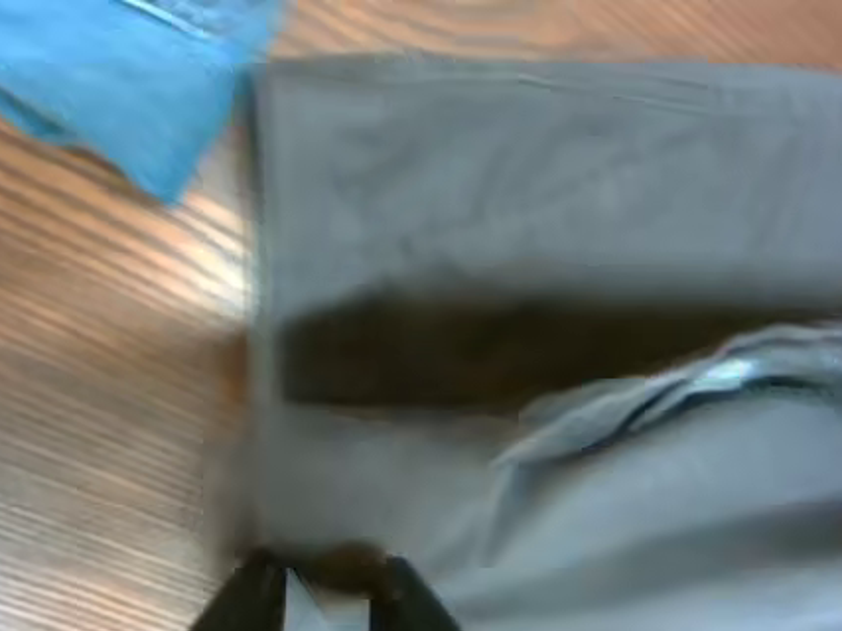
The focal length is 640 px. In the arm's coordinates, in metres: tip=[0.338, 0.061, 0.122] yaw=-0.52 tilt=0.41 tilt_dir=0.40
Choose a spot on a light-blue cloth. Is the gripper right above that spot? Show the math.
Light-blue cloth: pixel (113, 75)
Where the gripper would land: (231, 402)
Gap right in the image ≈ -0.034 m
Gap up in the image ≈ 0.098 m
Image right, in the arm's axes = (cos(yaw), sin(yaw)) = (cos(-0.52), sin(-0.52)) = (0.868, -0.497)
Image up, in the arm's axes = (-sin(yaw), cos(yaw)) = (0.497, 0.868)
Move = gap right × image right + gap up × image up = -0.034 × (0.868, -0.497) + 0.098 × (0.497, 0.868) = (0.019, 0.102) m
Target = tip + move = (0.338, 0.061) + (0.019, 0.102) = (0.357, 0.163) m
Distance to move = √(0.019² + 0.102²) = 0.104 m
Lined up (within 0.02 m)? 0.104 ≥ 0.02, so no
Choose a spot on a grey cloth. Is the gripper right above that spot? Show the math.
Grey cloth: pixel (637, 247)
Where the gripper would land: (231, 402)
Gap right in the image ≈ 0.154 m
Gap up in the image ≈ 0.056 m
Image right, in the arm's axes = (cos(yaw), sin(yaw)) = (cos(-0.52), sin(-0.52)) = (0.868, -0.497)
Image up, in the arm's axes = (-sin(yaw), cos(yaw)) = (0.497, 0.868)
Move = gap right × image right + gap up × image up = 0.154 × (0.868, -0.497) + 0.056 × (0.497, 0.868) = (0.162, -0.028) m
Target = tip + move = (0.338, 0.061) + (0.162, -0.028) = (0.500, 0.033) m
Distance to move = √(0.162² + (-0.028)²) = 0.164 m
Lined up (within 0.02 m)? 0.164 ≥ 0.02, so no
